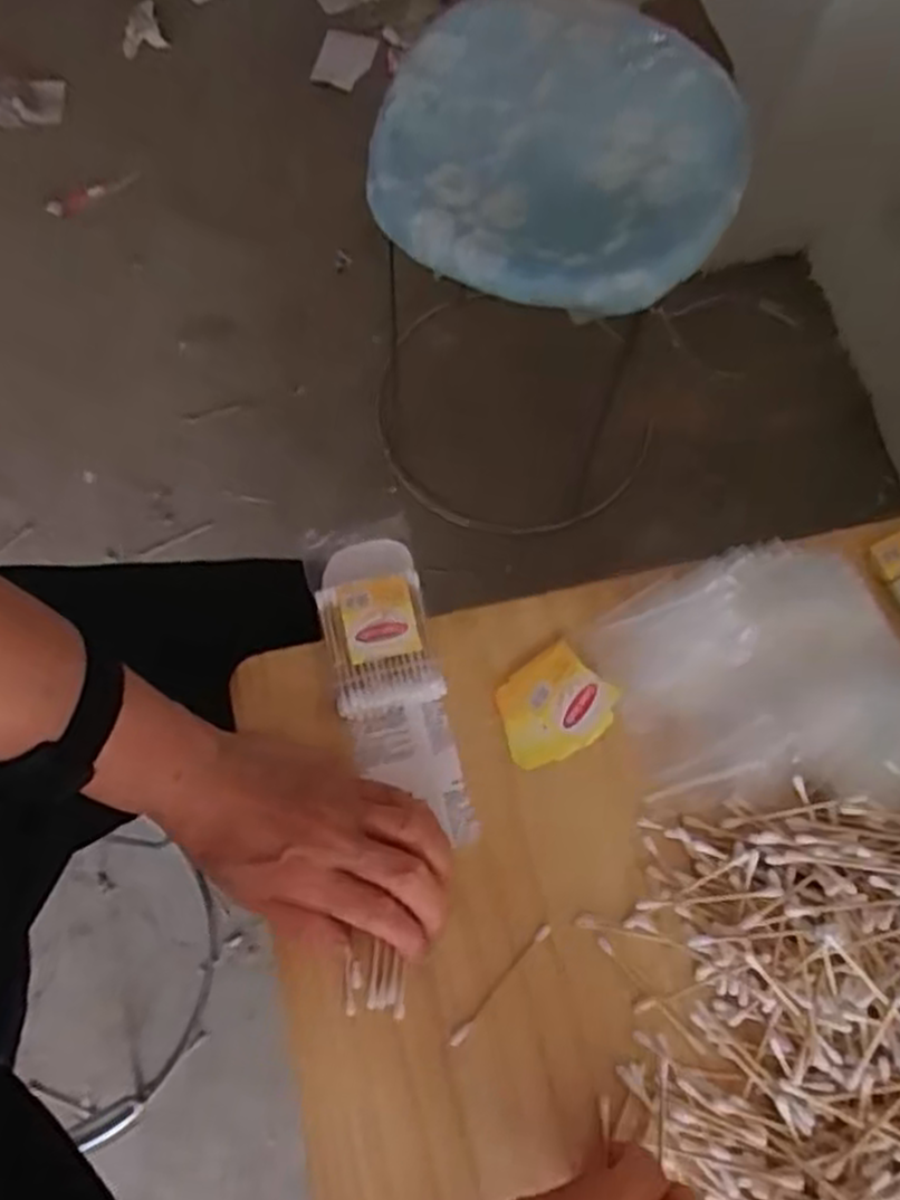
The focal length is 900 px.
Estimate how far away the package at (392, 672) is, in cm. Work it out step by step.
Edge pixels: (381, 536), (454, 846)
Actual span ≈ 17.1 cm
Span in pixels = √((454 - 381)² + (846 - 536)²) = 318 px
Depth = focal length · actual span / span in pixels = 900 · 17.1 / 318 = 48.4 cm
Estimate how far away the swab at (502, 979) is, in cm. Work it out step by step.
Edge pixels: (550, 924), (450, 1046)
Actual span ≈ 7.8 cm
Span in pixels = √((550 - 450)² + (1046 - 924)²) = 158 px
Depth = focal length · actual span / span in pixels = 900 · 7.8 / 158 = 44.4 cm
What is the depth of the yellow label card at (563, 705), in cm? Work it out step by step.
Edge pixels: (511, 760), (609, 685)
Actual span ≈ 6.7 cm
Span in pixels = √((609 - 511)² + (760 - 685)²) = 123 px
Depth = focal length · actual span / span in pixels = 900 · 6.7 / 123 = 49.0 cm
